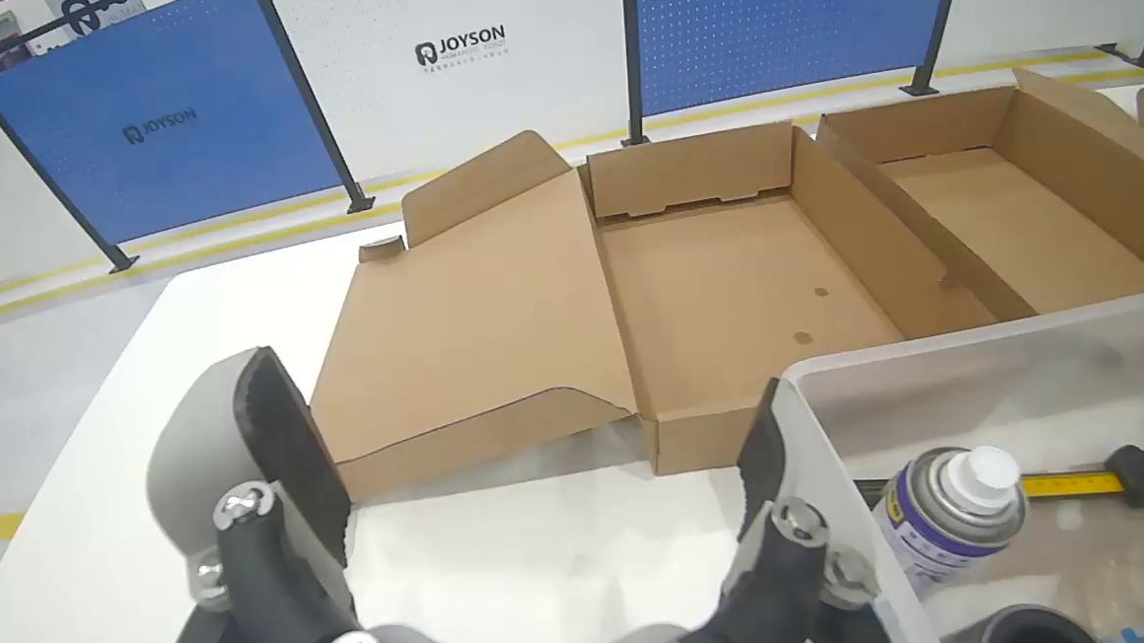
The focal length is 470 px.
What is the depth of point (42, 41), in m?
1.94
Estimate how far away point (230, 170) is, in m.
2.40
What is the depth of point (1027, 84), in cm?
43.6
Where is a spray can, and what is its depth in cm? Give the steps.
Position in the image: (947, 518)
Opposite edges: (926, 451), (981, 558)
Span in pixels = √((981 − 926)² + (558 − 451)²) = 120 px
Physical span ≈ 4.4 cm
Depth = focal length × physical span ÷ span in pixels = 470 × 4.4 ÷ 120 = 17.2 cm
